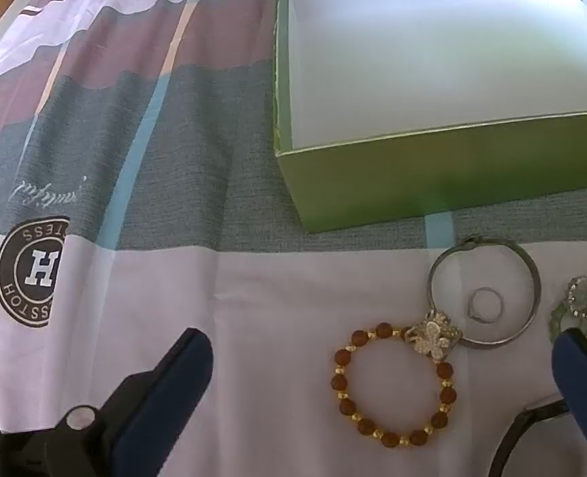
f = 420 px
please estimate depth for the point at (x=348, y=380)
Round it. 0.19 metres.
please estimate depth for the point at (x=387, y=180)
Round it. 0.19 metres.
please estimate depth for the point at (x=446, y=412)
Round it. 0.18 metres.
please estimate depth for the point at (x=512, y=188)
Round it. 0.20 metres.
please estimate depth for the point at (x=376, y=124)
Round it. 0.26 metres.
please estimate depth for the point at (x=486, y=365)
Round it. 0.18 metres.
